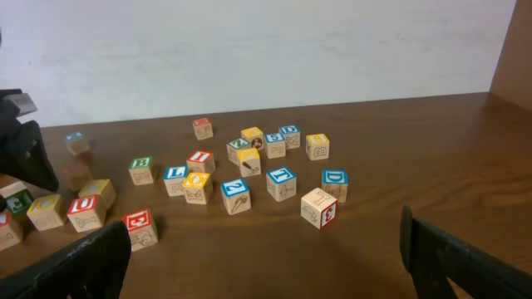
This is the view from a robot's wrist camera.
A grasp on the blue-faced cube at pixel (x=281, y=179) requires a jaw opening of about 4.3cm.
